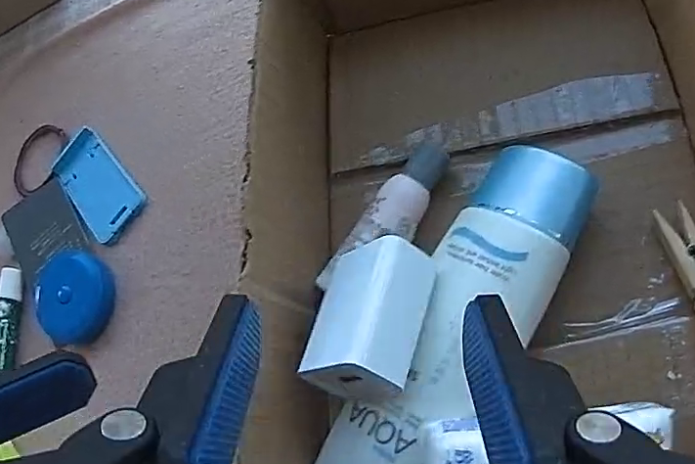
Q1. If the white bottle @ 510,243 and the white charger traded places in a tray, with the white bottle @ 510,243 moving to where the white charger is, which way in the image would the white bottle @ 510,243 move, left or right?
A1. left

Q2. Looking from the camera, where would a wedge on the white charger stop it from drifting sideways into the white bottle @ 510,243, left or right?
A2. right

